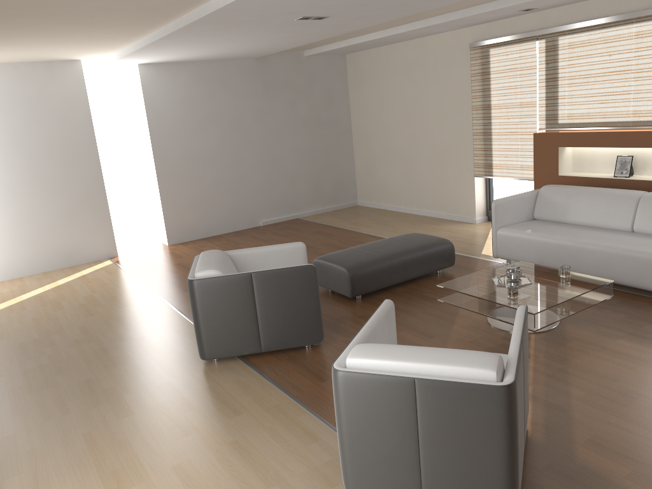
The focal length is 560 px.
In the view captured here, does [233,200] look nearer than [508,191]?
No

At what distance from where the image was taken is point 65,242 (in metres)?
7.38

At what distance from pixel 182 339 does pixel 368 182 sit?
218 inches

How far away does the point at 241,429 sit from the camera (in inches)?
127

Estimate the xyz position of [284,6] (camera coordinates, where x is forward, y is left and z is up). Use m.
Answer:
(4.37, 0.32, 1.85)

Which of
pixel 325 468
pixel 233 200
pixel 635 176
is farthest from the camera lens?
pixel 233 200

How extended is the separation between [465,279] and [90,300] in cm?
385

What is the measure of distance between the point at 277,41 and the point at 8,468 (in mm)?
5123

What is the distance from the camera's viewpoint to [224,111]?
8284 millimetres

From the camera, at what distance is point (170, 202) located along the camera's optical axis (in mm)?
8055

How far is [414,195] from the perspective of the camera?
857 centimetres

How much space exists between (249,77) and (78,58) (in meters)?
2.38

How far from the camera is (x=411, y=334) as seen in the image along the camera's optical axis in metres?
4.27

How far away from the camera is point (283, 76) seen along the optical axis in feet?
28.6

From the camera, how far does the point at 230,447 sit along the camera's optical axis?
3.05 m

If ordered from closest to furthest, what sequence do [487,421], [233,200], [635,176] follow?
[487,421] → [635,176] → [233,200]

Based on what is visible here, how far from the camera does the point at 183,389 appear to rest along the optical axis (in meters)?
3.75

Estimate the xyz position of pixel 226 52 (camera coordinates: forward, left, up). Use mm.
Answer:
(7216, 1273, 2453)

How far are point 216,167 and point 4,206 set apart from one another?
2815mm

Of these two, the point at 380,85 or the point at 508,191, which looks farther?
the point at 380,85

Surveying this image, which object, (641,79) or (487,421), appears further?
(641,79)

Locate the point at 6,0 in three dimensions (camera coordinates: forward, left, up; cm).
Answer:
(367, 208, 158)

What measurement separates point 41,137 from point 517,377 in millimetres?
6729
